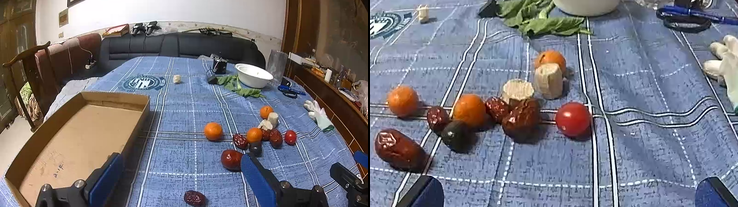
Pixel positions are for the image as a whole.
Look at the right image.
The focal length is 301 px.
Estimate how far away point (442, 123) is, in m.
0.250
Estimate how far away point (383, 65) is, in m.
0.348
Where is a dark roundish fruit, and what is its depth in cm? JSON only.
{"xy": [456, 133], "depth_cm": 23.6}
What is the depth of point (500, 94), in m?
0.304
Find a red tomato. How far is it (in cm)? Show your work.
Position in the image: (574, 118)
Endpoints: (565, 103), (581, 134)
Size in the image = √((581 − 565)² + (134 − 103)²) = 35 px
Real size ≈ 2.9 cm
Distance = focal length × real size / size in the image = 301 × 2.9 / 35 = 24.9 cm
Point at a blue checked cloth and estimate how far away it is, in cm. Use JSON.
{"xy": [618, 204], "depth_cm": 20.2}
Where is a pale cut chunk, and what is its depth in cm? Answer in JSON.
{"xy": [548, 81], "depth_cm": 28.8}
